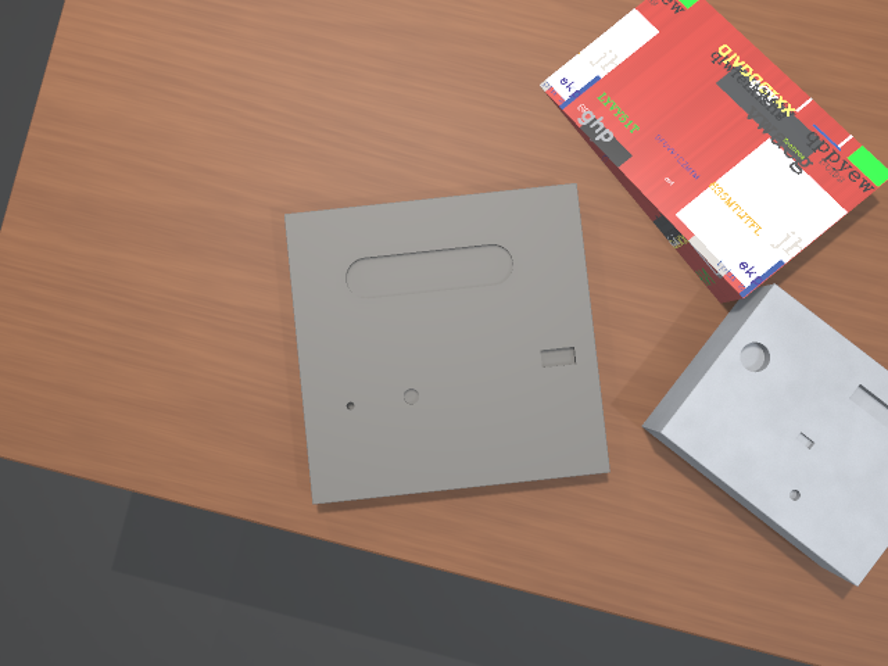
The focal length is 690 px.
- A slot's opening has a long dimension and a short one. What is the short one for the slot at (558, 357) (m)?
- 0.012 m
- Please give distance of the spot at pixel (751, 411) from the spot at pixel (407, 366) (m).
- 0.236 m
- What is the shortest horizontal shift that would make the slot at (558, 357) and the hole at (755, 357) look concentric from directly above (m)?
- 0.130 m
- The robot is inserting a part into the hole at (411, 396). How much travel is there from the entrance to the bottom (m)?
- 0.004 m
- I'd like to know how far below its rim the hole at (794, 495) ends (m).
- 0.005 m
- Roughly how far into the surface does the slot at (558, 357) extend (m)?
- 0.005 m
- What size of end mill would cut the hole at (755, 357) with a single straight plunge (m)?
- 0.020 m
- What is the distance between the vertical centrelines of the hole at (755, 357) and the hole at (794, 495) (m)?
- 0.096 m
